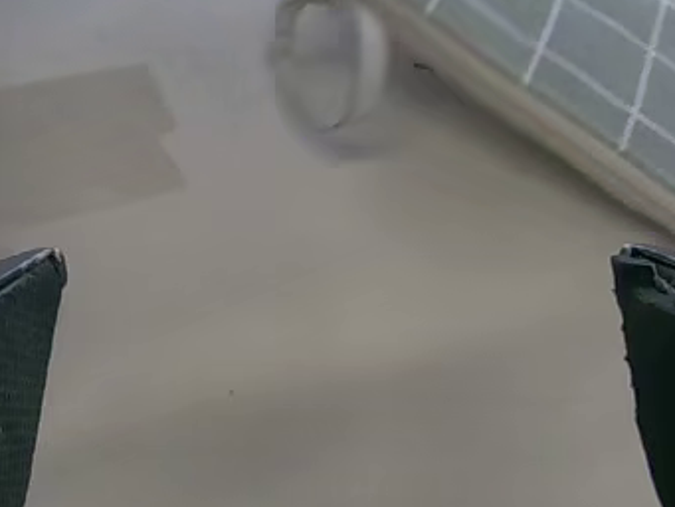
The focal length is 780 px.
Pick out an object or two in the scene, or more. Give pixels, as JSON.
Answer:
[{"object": "thin ring", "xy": [329, 68]}]

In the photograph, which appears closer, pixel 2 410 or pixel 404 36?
pixel 2 410

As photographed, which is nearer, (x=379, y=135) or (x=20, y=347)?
(x=20, y=347)

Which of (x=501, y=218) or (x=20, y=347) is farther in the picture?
(x=501, y=218)

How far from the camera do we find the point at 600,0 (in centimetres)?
30.5

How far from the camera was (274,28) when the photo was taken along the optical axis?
1.014ft

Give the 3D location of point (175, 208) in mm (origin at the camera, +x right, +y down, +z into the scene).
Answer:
(-54, -15, 255)

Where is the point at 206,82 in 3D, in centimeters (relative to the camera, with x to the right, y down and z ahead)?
(-4.9, -6.4, 28.7)

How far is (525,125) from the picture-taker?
282mm

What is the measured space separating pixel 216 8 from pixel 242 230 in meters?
0.106

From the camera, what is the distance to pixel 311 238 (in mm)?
261

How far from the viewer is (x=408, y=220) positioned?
0.904 ft

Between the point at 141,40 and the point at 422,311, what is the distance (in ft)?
0.482

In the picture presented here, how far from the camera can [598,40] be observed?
11.66 inches

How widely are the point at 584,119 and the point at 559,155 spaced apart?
0.054ft

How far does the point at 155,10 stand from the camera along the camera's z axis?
0.983ft

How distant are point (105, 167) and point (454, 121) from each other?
13.5 cm

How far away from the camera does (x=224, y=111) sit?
282mm
